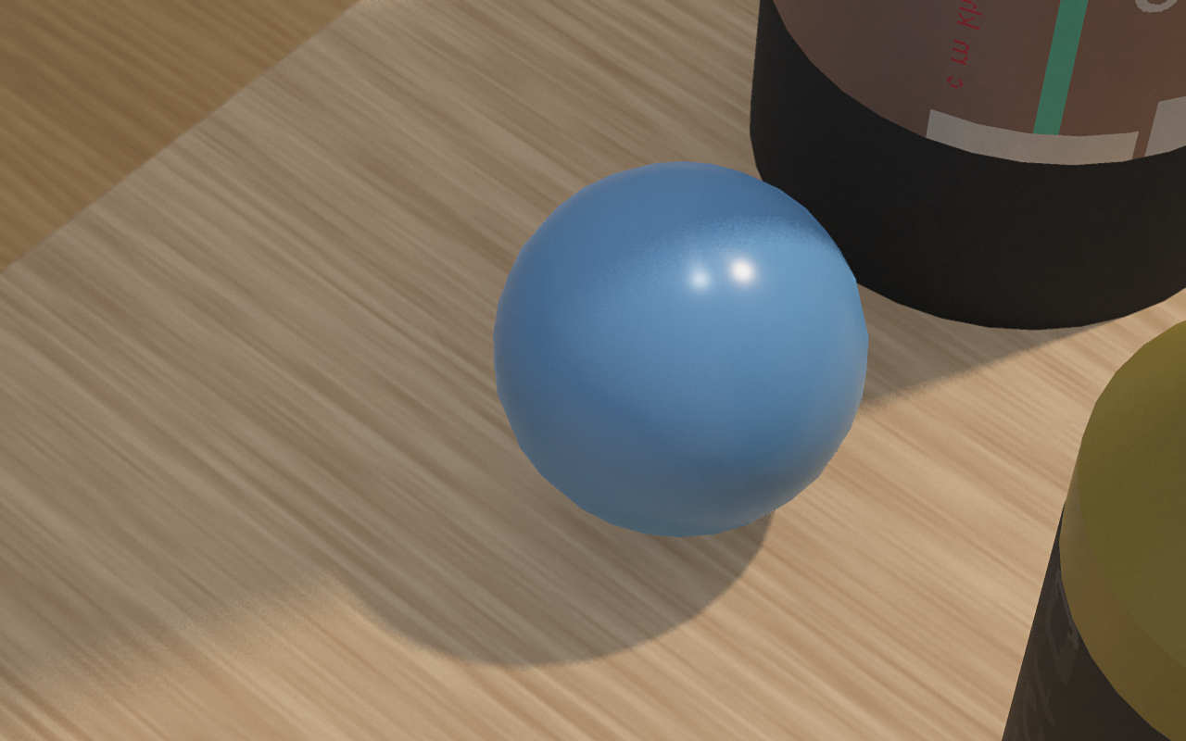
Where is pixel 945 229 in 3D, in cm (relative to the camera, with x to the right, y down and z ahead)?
(5.5, -2.2, 43.2)

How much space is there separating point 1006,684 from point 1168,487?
0.378ft

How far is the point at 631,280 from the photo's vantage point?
15.09 inches

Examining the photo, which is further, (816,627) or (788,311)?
(816,627)

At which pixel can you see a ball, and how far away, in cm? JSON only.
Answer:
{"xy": [680, 348], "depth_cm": 38.0}

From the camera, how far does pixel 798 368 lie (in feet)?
1.265

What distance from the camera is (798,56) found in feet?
1.419

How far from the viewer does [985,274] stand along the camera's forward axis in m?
0.438

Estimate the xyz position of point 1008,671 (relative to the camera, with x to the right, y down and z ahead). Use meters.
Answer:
(0.062, 0.045, 0.407)

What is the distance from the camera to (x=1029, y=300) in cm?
44.2

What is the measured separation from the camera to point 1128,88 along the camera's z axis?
40.4cm

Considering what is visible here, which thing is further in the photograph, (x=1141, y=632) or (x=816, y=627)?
(x=816, y=627)

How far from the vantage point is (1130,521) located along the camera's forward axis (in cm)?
30.0

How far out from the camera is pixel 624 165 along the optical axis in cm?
46.8

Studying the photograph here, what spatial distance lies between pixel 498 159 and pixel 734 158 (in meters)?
0.040

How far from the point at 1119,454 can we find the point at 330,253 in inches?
7.25

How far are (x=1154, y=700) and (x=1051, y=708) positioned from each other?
0.088 feet
